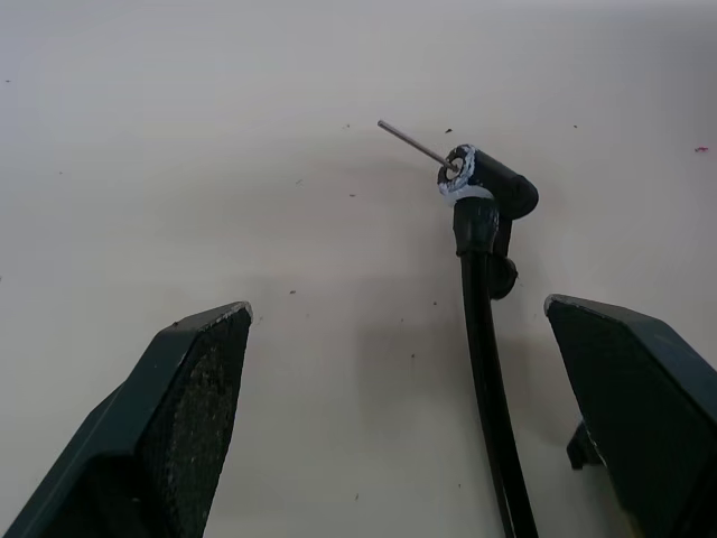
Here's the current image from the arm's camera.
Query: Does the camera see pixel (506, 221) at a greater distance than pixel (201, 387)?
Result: Yes
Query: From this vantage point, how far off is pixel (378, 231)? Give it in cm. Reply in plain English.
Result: Maybe 13.8 cm.
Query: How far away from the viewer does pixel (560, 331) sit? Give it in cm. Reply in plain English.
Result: The camera is 9.6 cm from pixel (560, 331).
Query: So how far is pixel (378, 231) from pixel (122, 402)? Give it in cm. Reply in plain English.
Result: Somewhere around 9.2 cm.
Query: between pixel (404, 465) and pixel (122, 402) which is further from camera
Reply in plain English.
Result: I think pixel (404, 465).
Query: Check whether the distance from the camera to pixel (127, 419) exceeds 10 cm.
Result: No
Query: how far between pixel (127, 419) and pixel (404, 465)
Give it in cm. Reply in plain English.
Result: About 6.9 cm apart.
